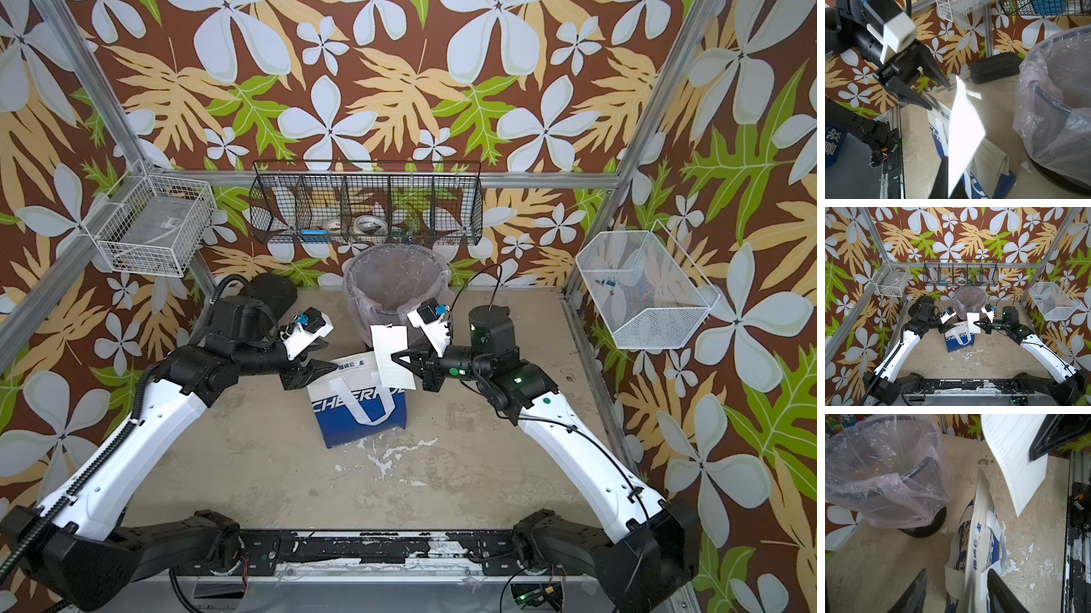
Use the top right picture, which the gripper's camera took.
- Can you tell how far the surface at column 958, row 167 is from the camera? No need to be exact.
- ~7 centimeters
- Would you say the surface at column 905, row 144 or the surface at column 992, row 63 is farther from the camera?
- the surface at column 992, row 63
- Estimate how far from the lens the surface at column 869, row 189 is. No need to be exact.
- ~40 centimeters
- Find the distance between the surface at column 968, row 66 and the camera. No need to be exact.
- ~84 centimeters
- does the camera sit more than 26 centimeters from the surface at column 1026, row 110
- no
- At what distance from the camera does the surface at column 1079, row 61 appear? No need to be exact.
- ~26 centimeters
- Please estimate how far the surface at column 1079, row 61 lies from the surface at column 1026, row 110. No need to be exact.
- ~19 centimeters
